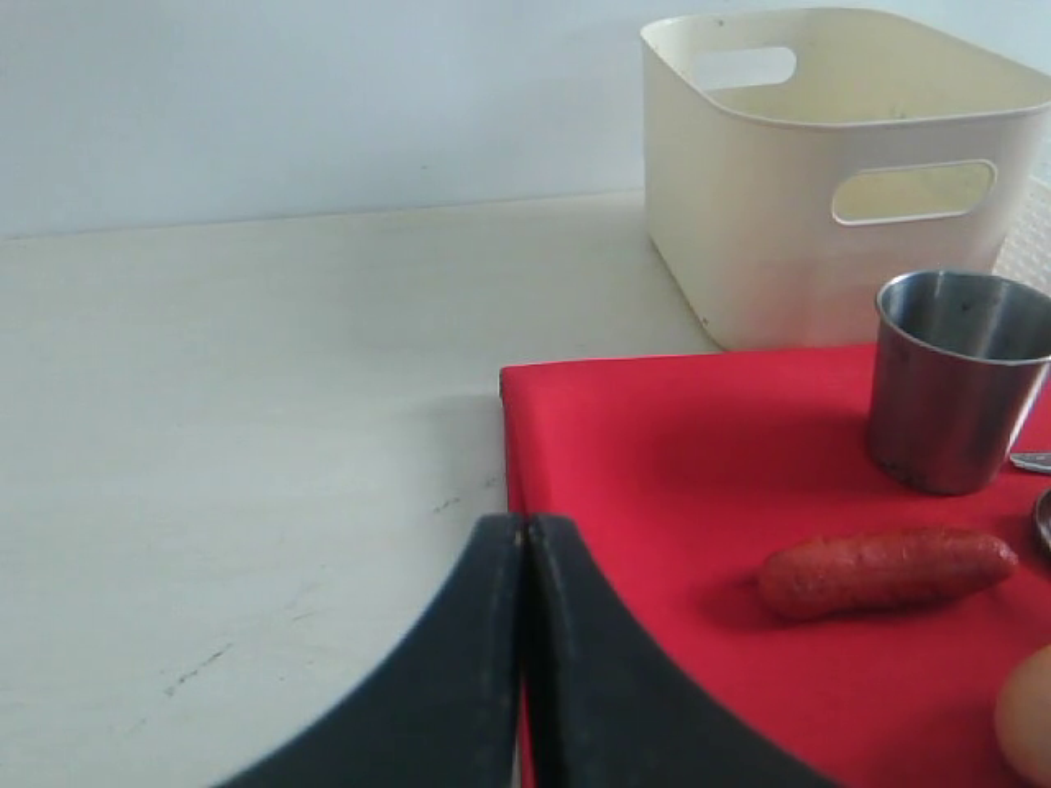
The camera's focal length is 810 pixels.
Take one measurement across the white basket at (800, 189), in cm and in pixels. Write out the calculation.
Actual size ~ 23.5 cm
Edges: (645, 181), (1029, 173)
Apparent size = sqrt((1029 - 645)**2 + (181 - 173)**2) = 384 px
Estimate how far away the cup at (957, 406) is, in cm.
37.6
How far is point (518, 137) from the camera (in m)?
0.67
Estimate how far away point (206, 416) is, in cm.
45.5
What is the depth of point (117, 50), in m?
0.59
